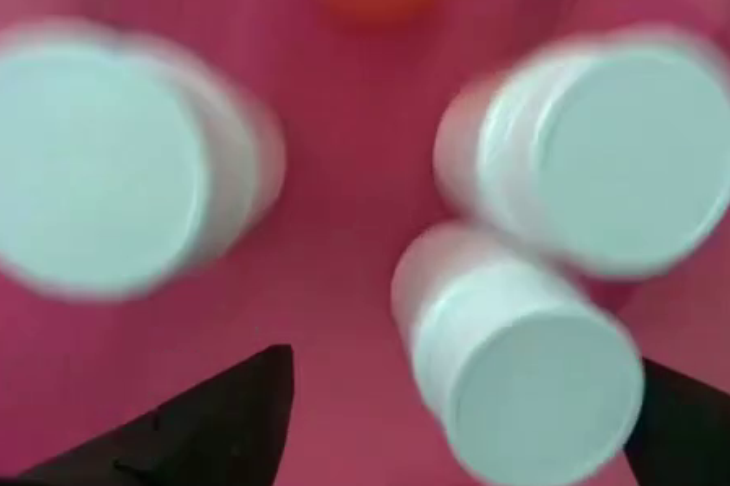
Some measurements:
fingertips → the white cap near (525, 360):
28 mm.
